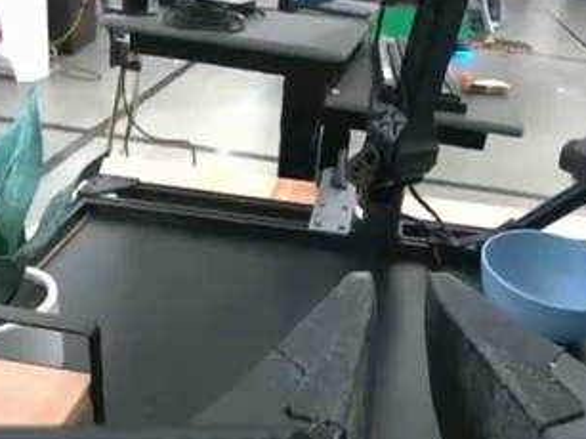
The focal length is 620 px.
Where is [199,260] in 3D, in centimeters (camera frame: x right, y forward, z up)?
(-10.4, 71.6, -4.6)

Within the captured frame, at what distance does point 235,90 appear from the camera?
409.1cm

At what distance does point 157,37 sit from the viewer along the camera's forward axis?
114.6cm

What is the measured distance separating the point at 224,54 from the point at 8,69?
10.407ft

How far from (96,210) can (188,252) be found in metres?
0.151

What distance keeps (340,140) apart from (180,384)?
2.260ft

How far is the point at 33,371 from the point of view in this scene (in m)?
0.343

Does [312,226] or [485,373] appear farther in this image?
[312,226]

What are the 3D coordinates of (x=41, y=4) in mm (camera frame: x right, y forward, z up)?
(-1489, 3736, 1278)

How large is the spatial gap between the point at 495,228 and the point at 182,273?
0.377 m

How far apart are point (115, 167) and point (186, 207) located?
0.163 metres

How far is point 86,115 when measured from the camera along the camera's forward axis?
137.42 inches

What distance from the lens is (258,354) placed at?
586 mm

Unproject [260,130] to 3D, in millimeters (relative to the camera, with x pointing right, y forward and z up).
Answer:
(-178, 3523, 506)

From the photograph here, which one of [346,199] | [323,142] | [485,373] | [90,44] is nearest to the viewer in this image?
[485,373]

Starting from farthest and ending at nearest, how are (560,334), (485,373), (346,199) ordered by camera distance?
(346,199) → (560,334) → (485,373)

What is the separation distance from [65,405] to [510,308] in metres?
0.430

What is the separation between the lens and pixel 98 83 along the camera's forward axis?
3989mm

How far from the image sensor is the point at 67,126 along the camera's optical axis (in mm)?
3328

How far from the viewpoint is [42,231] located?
0.478 meters

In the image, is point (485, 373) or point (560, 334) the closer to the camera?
point (485, 373)

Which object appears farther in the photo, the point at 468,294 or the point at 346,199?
the point at 346,199

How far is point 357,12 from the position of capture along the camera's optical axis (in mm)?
1416
